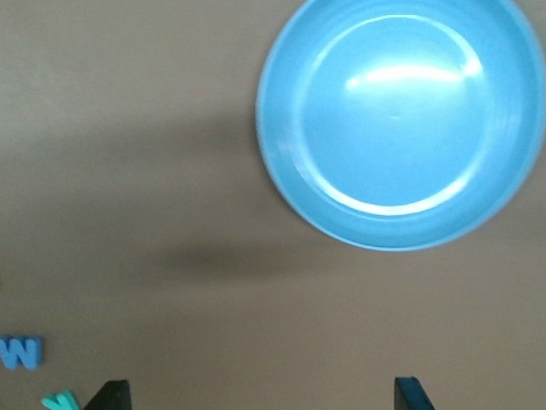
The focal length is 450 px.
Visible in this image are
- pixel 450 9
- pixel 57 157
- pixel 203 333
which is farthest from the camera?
pixel 203 333

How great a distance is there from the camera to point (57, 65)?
0.35 meters

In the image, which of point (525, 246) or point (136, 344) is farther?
point (136, 344)

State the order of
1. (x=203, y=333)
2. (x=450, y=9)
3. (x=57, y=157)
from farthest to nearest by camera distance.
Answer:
(x=203, y=333) → (x=57, y=157) → (x=450, y=9)

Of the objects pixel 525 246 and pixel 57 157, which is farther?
pixel 57 157

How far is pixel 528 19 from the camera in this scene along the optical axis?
308mm

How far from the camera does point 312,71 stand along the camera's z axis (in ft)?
1.07

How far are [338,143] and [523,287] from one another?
0.633 feet

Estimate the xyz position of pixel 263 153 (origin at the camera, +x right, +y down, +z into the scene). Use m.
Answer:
(-0.006, -0.037, 0.325)

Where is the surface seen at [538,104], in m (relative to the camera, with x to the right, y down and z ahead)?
(0.181, -0.069, 0.298)

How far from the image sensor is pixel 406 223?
340mm

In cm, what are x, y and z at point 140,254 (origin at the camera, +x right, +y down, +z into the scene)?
(-11.2, 4.2, 38.3)

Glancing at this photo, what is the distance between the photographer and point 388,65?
0.32m

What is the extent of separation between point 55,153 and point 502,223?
1.186 ft

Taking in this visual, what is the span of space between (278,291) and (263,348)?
0.187ft

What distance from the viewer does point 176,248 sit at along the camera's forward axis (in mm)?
377

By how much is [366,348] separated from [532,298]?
0.472 ft

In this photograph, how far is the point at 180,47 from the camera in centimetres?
33.9

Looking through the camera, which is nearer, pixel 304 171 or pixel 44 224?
pixel 304 171

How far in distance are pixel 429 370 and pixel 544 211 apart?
0.537 ft

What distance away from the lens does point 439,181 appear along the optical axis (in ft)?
1.10

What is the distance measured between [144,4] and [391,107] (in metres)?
0.20

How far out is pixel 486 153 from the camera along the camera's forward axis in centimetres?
32.5
